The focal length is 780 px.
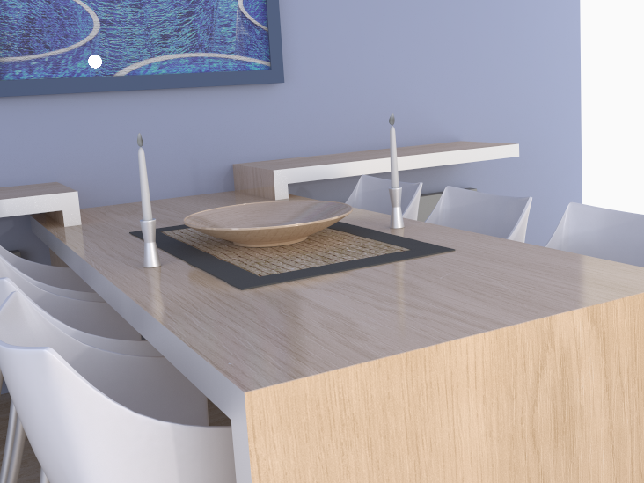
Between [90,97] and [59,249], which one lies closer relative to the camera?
[59,249]

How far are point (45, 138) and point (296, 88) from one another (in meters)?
1.15

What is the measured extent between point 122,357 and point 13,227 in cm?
174

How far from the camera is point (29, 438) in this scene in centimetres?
135

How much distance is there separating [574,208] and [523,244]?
0.88 feet

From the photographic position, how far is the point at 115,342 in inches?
70.9

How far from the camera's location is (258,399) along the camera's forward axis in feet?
3.80

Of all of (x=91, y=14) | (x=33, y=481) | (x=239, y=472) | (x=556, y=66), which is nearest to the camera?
(x=239, y=472)

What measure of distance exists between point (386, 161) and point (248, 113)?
2.24ft

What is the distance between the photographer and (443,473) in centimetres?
134

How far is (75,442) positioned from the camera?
1226mm

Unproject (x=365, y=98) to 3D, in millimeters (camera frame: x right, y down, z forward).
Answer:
(216, -710, 3833)

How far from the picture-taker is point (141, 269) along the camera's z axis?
203 centimetres

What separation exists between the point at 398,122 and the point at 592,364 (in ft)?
8.55

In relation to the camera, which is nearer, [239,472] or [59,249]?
[239,472]

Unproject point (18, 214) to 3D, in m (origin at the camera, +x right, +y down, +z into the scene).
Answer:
(-1.05, -0.10, 2.75)

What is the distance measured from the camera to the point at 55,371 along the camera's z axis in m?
1.19

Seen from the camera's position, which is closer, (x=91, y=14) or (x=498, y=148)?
(x=91, y=14)

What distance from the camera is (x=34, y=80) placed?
3068mm

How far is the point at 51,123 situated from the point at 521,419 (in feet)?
7.98

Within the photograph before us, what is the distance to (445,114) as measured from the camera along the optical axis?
4067 millimetres

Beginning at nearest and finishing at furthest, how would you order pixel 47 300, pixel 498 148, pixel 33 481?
pixel 47 300
pixel 33 481
pixel 498 148

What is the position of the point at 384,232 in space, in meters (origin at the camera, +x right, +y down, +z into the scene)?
(0.18, -0.03, 2.30)
